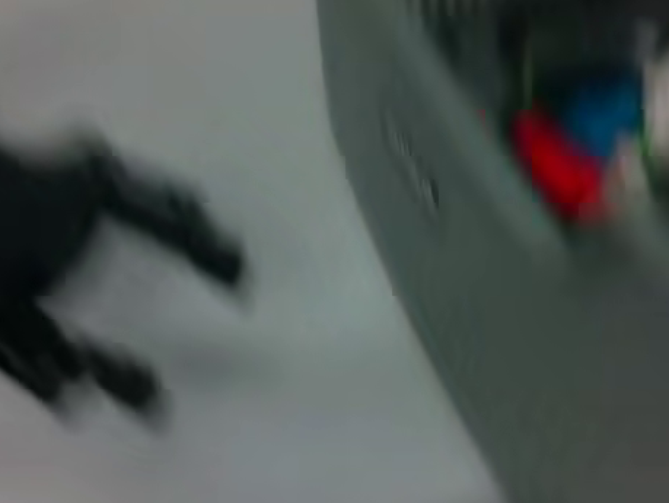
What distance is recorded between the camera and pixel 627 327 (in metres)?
0.220

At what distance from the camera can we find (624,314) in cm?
22.0

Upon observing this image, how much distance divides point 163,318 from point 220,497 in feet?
0.348

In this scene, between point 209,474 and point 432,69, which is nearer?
point 432,69

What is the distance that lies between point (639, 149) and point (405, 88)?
215 millimetres

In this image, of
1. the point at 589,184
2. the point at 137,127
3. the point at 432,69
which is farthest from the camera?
the point at 137,127

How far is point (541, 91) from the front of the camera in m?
0.519

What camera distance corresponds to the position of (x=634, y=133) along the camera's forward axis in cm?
49.5

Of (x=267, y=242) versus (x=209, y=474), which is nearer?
(x=209, y=474)

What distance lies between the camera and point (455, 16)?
515 millimetres

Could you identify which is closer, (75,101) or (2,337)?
(2,337)

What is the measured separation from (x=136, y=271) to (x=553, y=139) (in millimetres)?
241

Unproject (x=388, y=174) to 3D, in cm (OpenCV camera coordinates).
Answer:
(2.4, -3.4, 38.7)

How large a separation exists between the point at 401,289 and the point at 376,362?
38 millimetres

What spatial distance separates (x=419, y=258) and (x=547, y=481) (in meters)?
0.108

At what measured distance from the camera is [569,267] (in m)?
0.243

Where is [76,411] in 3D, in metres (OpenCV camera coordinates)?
(-0.126, 0.078, 0.426)

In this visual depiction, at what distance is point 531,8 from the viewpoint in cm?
52.9

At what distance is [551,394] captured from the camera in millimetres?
277

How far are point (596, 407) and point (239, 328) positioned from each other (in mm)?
233

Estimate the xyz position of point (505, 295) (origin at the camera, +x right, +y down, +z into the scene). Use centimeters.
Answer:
(5.5, 1.4, 28.5)

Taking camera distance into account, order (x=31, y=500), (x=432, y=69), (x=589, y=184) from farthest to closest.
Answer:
(x=589, y=184) > (x=31, y=500) > (x=432, y=69)

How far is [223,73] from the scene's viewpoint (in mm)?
571
